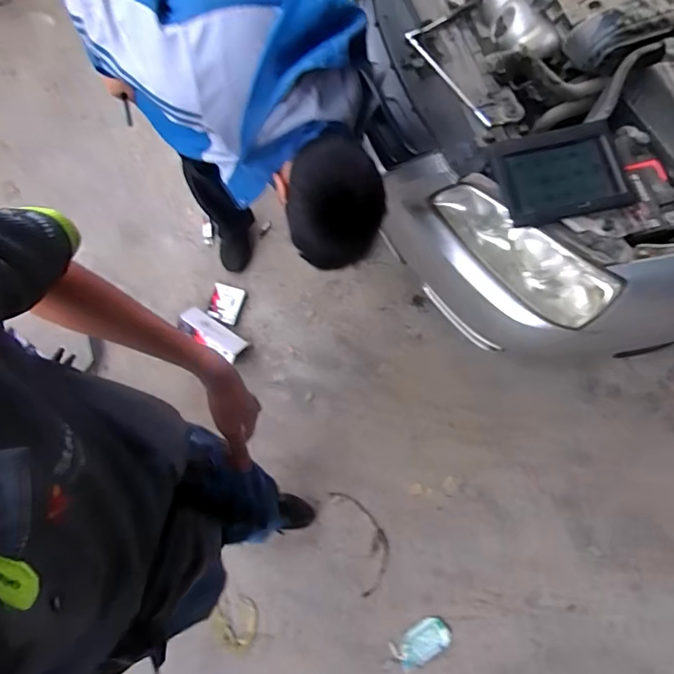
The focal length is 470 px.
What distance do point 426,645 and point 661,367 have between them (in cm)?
126.7

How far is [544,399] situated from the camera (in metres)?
1.617

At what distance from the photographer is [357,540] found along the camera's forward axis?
1.429 meters

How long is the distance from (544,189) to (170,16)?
787mm

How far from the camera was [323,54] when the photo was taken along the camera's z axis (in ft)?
2.590

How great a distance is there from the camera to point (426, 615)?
4.578 ft

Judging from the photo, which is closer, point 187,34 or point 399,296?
point 187,34

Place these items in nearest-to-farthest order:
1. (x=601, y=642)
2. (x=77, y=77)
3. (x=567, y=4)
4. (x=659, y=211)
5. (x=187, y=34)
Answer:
(x=187, y=34) → (x=659, y=211) → (x=567, y=4) → (x=601, y=642) → (x=77, y=77)

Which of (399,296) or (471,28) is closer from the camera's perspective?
(471,28)

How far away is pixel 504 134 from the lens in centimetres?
108.2

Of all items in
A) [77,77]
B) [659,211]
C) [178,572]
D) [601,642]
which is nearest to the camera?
[178,572]

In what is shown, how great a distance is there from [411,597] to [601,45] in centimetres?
154.9

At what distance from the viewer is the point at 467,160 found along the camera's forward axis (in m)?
1.099

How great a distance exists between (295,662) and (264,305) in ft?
3.567

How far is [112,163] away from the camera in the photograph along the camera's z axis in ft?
5.654

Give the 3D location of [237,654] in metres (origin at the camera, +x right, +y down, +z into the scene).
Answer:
(-0.285, 0.908, 1.334)

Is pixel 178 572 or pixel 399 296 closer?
pixel 178 572

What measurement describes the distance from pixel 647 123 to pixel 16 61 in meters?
2.179

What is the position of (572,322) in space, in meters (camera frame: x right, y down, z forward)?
(0.548, -0.033, 1.085)

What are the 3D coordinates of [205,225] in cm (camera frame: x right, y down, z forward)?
(-46.6, -39.5, 165.1)

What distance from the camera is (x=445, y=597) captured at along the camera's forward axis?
4.615 ft

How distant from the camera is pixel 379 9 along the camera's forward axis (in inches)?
48.33

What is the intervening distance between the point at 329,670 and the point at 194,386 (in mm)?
911
